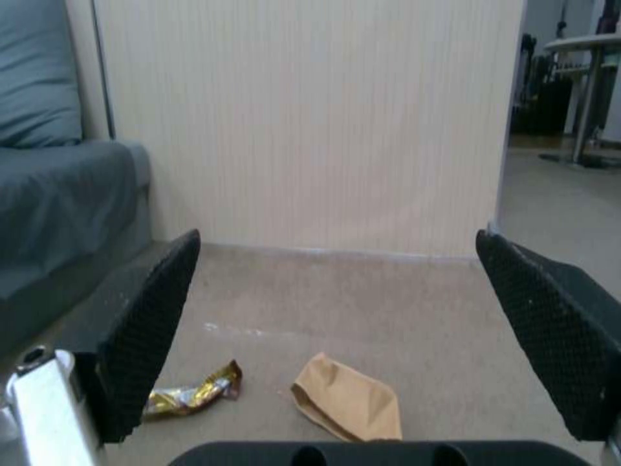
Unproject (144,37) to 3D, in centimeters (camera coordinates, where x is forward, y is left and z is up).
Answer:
(103.2, 54.7, 48.0)

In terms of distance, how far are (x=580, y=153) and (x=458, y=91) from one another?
2590 millimetres

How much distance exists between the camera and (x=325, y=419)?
53.0 centimetres

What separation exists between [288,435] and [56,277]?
0.662 meters

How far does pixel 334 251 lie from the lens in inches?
45.46

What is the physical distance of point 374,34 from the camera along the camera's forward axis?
94.8 cm

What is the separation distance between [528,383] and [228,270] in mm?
818

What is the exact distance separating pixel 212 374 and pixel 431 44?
89.7cm

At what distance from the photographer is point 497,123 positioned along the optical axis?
0.974 metres

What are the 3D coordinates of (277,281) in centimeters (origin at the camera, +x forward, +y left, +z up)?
(96.1, 10.0, -11.3)

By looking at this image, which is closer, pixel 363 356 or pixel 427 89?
pixel 363 356

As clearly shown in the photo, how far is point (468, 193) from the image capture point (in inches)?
41.05

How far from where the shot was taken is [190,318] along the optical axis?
31.62 inches

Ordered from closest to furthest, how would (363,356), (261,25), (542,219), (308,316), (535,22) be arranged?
(363,356) → (308,316) → (261,25) → (542,219) → (535,22)

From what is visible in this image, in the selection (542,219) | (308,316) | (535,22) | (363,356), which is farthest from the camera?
(535,22)

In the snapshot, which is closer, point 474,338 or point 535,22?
point 474,338

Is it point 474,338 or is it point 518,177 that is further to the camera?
point 518,177

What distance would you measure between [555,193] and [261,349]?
1.987 m

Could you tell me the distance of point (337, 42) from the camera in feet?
3.174

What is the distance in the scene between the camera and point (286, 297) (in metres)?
0.892

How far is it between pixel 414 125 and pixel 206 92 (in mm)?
690

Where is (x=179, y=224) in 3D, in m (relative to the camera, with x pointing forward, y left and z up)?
(1.205, 0.502, 0.021)

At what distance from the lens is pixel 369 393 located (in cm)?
53.4
